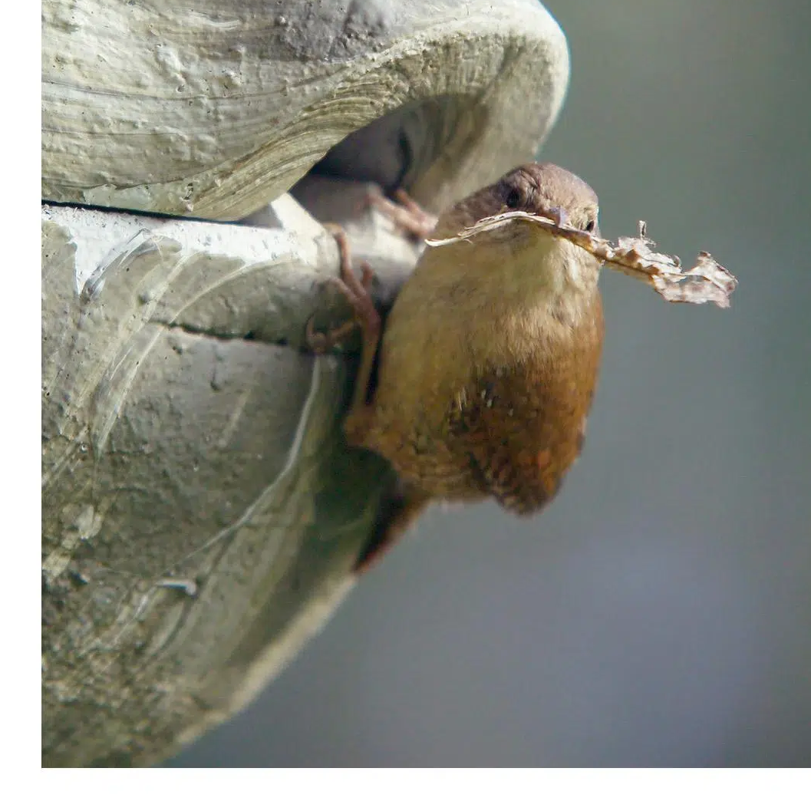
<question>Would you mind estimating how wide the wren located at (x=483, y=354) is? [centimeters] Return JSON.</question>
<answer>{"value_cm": 5.5}</answer>
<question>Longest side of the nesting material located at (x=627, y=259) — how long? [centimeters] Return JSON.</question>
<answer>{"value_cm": 5.7}</answer>
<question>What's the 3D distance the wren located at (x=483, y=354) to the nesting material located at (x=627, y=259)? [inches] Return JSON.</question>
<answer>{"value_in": 1.7}</answer>
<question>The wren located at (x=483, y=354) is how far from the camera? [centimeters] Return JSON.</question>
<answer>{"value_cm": 39.4}</answer>
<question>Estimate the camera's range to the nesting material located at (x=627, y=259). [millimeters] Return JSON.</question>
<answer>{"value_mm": 367}</answer>
